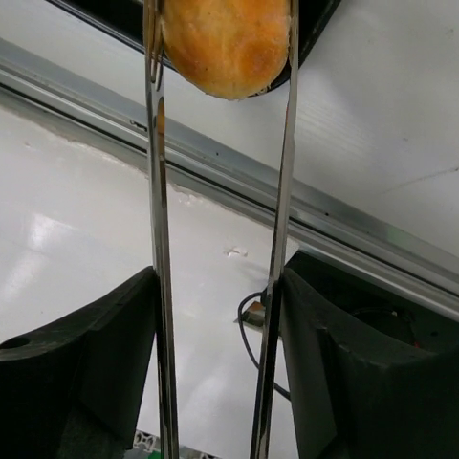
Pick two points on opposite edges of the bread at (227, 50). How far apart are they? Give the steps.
True size ≈ 6.0 cm
Opposite edges: (164, 50), (287, 50)
Size in pixels = 287 - 164 = 123 px
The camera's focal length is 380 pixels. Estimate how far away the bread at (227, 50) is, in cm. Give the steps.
Distance = focal length · true size / size in pixels = 380 · 6.0 / 123 = 18.5 cm
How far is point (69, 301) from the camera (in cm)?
41.4
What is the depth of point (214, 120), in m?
0.248
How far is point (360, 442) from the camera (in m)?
0.064
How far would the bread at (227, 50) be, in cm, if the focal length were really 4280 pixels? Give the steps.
Distance = focal length · true size / size in pixels = 4280 · 6.0 / 123 = 208.8 cm
